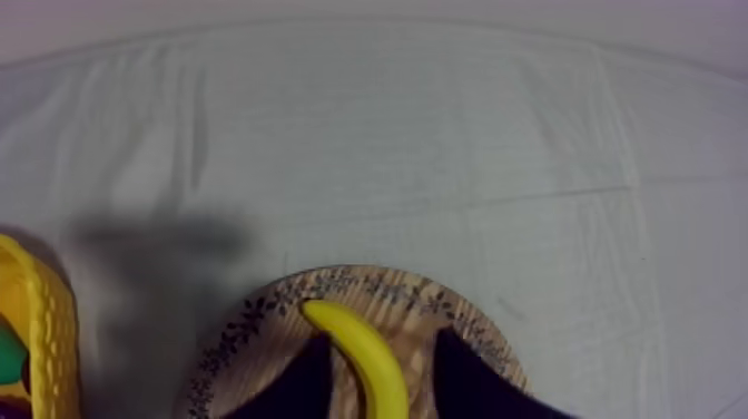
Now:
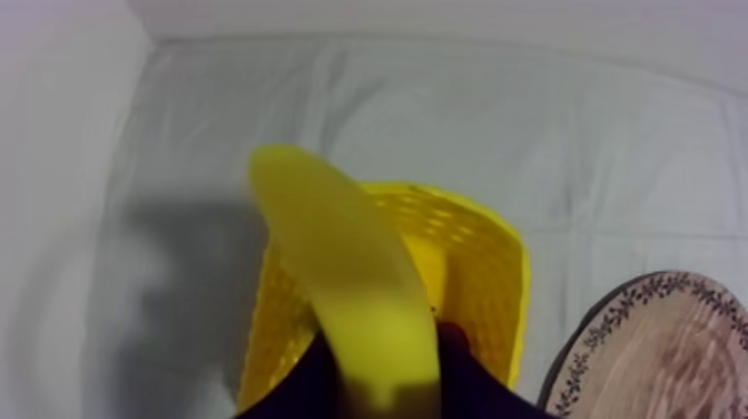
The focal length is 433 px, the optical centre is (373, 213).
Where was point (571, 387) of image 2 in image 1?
[197, 417]
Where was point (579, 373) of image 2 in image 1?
[203, 402]
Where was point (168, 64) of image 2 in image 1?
out of view
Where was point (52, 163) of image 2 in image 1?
out of view
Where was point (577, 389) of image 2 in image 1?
[205, 418]
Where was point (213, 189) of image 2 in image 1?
out of view
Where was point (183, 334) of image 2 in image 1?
out of view
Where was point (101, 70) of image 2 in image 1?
out of view
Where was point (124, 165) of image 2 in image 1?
out of view
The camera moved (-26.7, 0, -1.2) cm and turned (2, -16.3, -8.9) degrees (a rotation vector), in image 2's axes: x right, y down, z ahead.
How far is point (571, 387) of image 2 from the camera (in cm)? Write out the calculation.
Same point in image 1: (197, 417)
Lens distortion: too large to triangulate
Estimated depth ≈ 35.7 cm
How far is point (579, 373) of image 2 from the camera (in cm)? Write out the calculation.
Same point in image 1: (203, 402)
Lens distortion: too large to triangulate
Estimated depth ≈ 35.9 cm
